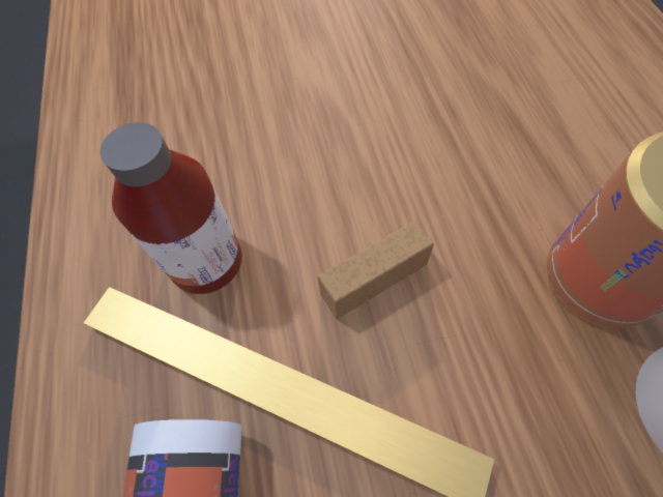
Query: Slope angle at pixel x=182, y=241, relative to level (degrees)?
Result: roughly 90°
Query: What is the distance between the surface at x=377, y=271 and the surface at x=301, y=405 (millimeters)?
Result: roughly 92 millimeters
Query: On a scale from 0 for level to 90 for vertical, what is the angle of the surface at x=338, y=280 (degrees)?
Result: roughly 0°
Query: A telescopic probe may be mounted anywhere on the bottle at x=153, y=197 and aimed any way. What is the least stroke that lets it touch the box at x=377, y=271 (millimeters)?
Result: roughly 62 millimeters
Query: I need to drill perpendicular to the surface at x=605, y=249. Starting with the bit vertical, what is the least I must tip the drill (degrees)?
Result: roughly 90°
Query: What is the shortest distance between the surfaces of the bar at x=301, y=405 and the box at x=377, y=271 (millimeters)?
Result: roughly 43 millimeters
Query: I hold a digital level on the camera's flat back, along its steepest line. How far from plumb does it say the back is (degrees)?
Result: roughly 62°
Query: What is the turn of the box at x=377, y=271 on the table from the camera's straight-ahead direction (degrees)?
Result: roughly 62°
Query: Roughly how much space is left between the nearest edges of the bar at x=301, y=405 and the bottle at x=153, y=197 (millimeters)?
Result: roughly 20 millimeters
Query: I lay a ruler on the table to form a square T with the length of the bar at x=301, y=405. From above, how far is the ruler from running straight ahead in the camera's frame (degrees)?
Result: roughly 24°
